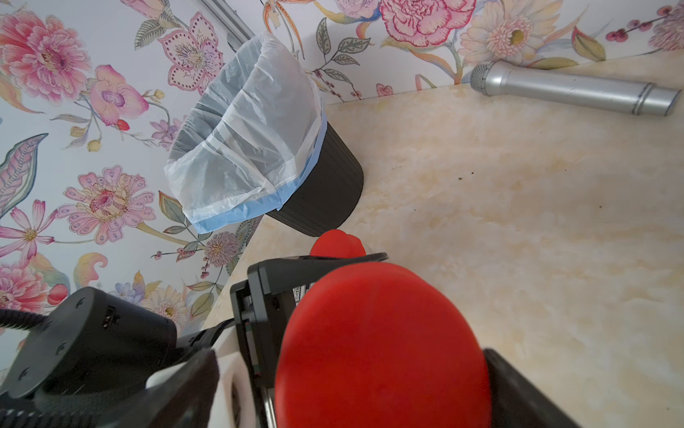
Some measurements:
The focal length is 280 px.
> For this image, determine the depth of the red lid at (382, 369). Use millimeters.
Around 78 millimeters
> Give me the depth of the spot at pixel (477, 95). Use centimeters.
Around 46.2 centimeters
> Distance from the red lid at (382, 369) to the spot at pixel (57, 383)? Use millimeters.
Around 164 millimeters
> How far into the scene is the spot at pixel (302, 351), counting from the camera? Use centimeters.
Around 8.2 centimeters
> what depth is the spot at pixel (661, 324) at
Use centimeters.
Around 22.8 centimeters
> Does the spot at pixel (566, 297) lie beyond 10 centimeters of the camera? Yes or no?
Yes
